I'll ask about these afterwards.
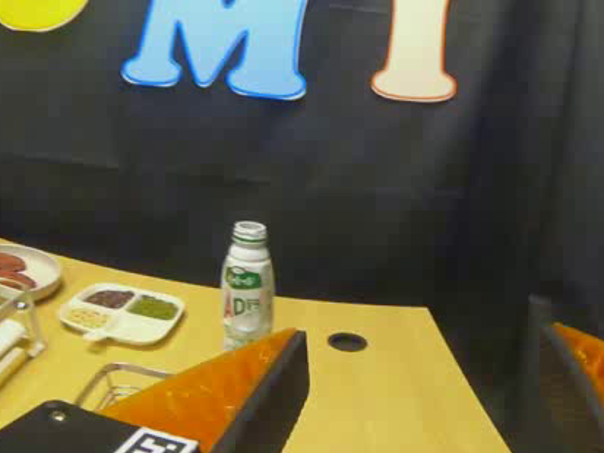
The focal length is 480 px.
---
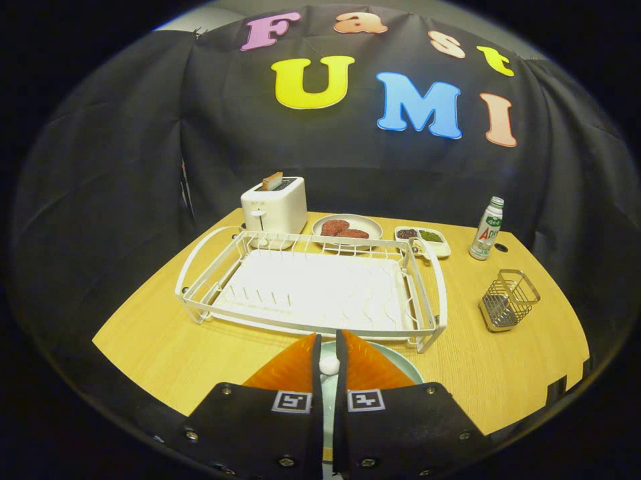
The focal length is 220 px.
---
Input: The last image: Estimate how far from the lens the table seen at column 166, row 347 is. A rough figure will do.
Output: Around 26 cm.
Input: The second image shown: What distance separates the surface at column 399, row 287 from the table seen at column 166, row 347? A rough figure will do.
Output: Approximately 47 cm.
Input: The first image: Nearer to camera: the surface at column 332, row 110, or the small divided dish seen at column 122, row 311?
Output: Going with the small divided dish seen at column 122, row 311.
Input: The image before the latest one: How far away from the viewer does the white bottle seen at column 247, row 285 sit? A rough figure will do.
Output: Roughly 55 cm from the viewpoint.
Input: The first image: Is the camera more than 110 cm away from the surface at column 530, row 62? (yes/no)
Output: No
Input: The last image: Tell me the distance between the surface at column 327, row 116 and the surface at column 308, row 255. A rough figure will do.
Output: I'd say 61 cm.
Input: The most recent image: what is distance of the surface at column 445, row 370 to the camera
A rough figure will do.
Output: It's 23 cm away.
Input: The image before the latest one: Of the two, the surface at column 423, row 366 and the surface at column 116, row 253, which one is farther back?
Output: My answer is the surface at column 116, row 253.
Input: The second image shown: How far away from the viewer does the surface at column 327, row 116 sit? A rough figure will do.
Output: Approximately 70 cm.
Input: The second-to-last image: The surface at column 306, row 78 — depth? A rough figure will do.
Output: That's 87 cm.
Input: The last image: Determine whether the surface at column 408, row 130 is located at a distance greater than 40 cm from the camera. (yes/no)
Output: Yes
